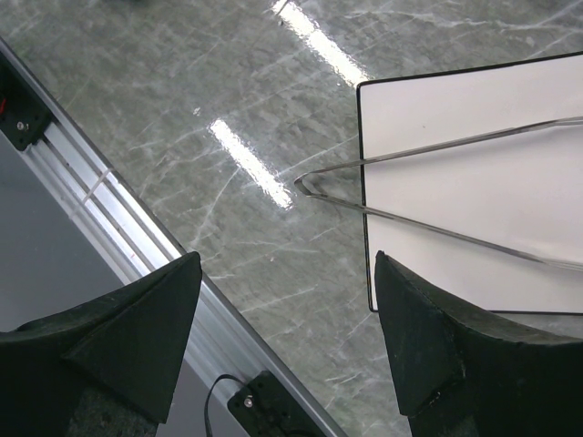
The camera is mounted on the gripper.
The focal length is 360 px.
Quick one: depth of the surface at 64,296? Give it in inches. No need to be exact. Use a full sentence.
=> From the lens, the surface at 64,296 is about 19 in away.
Quick one: depth of the surface at 131,123? Give it in inches. No need to be exact. Use a full sentence.
=> From the lens, the surface at 131,123 is about 17 in away.
Quick one: depth of the surface at 9,260? Give it in inches. No need to be exact. Use a full sentence.
=> From the lens, the surface at 9,260 is about 19 in away.
Quick one: depth of the surface at 337,342? Give it in inches. No need to be exact. Use a full sentence.
=> From the lens, the surface at 337,342 is about 15 in away.
Quick one: depth of the surface at 27,298? Give it in inches. No need to be exact. Use a full sentence.
=> From the lens, the surface at 27,298 is about 19 in away.
Quick one: depth of the surface at 218,123? Give it in inches. No need to be exact. Use a full sentence.
=> From the lens, the surface at 218,123 is about 15 in away.
